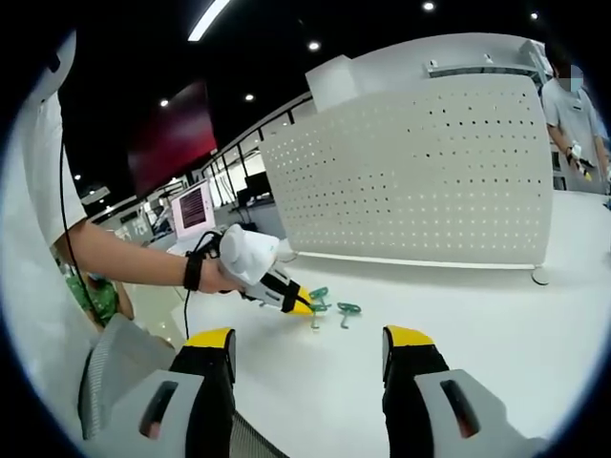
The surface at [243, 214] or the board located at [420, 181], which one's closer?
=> The board located at [420, 181]
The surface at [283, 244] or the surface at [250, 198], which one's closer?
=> The surface at [283, 244]
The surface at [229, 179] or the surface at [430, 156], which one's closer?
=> The surface at [430, 156]
